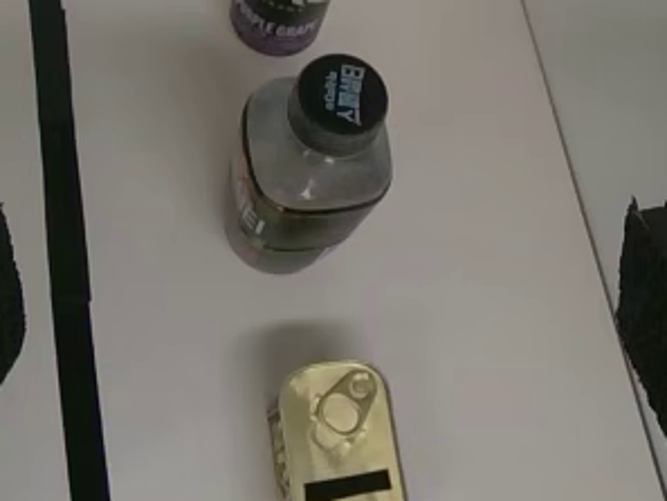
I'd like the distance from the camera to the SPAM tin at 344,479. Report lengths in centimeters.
43.1

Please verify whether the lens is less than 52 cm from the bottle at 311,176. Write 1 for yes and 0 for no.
1

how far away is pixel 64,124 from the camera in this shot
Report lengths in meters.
0.500

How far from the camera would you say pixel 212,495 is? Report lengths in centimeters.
46.0

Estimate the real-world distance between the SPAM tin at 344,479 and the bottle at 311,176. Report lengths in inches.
5.9

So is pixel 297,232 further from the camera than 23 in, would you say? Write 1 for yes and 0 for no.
0

